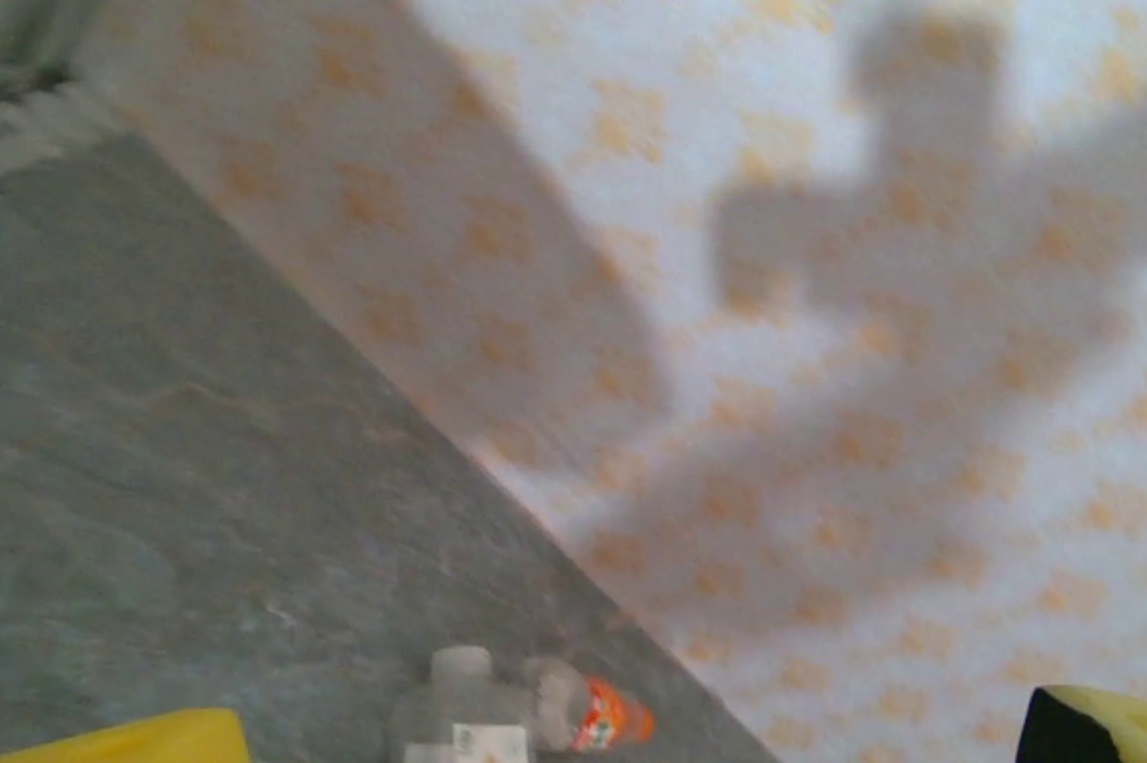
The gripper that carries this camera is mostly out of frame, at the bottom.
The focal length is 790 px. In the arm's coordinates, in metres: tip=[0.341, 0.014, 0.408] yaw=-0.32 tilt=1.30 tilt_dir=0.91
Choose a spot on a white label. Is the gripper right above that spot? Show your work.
White label: pixel (490, 754)
Where the gripper would land: left of the image
Offset right in the image ≈ 0.263 m
Offset up in the image ≈ 0.129 m
Image right, in the arm's axes = (cos(yaw), sin(yaw)) = (cos(-0.32), sin(-0.32)) = (0.949, -0.315)
Image up, in the arm's axes = (-sin(yaw), cos(yaw)) = (0.315, 0.949)
Move = offset right * image right + offset up * image up = 0.263 * (0.949, -0.315) + 0.129 * (0.315, 0.949) = (0.290, 0.040) m
Goal = tip + move = (0.341, 0.014) + (0.290, 0.040) = (0.631, 0.054) m
Length of the move = sqrt(0.290^2 + 0.040^2) = 0.293 m
Lined up (within 0.02 m)? 0.293 >= 0.02, so no
